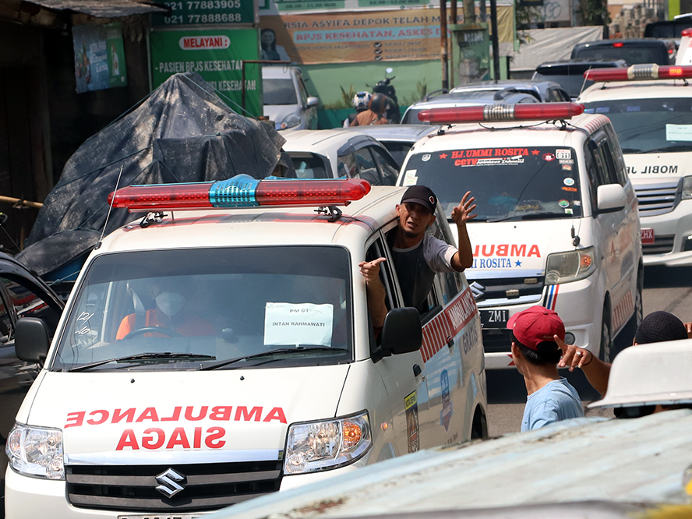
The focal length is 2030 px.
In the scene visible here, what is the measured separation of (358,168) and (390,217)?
11479 millimetres

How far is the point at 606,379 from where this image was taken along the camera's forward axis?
8.63 m

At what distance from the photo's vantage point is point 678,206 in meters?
23.6

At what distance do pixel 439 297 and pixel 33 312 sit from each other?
3.32 metres

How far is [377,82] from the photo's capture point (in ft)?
184

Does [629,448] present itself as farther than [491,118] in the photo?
No

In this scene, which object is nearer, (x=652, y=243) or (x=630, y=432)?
(x=630, y=432)

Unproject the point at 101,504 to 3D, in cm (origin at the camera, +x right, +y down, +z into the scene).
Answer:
(-100, 101, 835)

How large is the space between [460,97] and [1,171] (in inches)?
355

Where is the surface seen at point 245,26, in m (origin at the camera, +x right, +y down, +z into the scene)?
(-1.53, -3.57, 31.07)

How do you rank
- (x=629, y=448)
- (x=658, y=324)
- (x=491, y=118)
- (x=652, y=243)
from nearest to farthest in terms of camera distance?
(x=629, y=448) < (x=658, y=324) < (x=491, y=118) < (x=652, y=243)

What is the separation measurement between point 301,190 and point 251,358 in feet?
3.88

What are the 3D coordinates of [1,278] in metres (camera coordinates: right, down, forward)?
(-2.14, 0.12, 12.59)

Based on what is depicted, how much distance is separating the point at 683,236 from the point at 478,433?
1186 cm

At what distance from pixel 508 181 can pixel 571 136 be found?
0.69 meters

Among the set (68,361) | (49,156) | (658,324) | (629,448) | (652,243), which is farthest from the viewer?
(49,156)

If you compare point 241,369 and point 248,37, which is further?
point 248,37

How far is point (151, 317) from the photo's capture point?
382 inches

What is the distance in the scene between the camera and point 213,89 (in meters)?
23.7

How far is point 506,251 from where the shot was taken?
52.9 ft

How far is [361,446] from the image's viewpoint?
8.35 metres

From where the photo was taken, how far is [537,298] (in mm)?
15743

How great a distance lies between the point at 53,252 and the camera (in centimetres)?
1899
